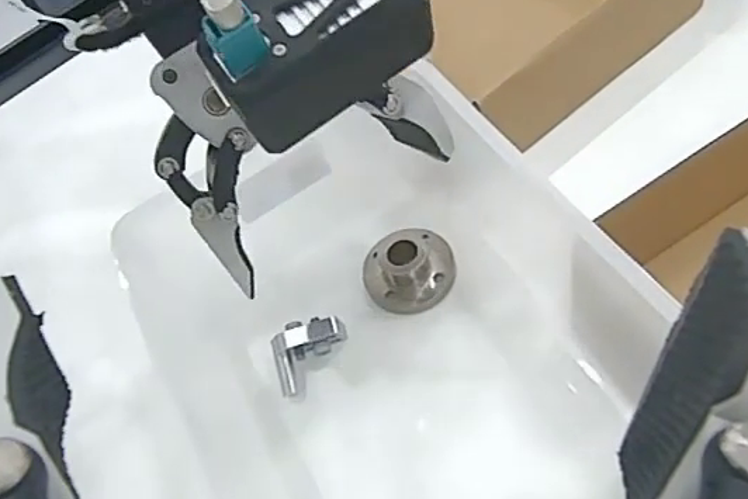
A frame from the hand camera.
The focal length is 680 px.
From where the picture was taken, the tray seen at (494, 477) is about 32.5 cm away.
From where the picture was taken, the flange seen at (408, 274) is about 38.3 cm away.
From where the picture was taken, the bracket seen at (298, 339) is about 37.7 cm away.
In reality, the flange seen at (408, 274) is 5.5 cm wide.
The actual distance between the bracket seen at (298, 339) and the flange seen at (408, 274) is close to 7.0 cm.
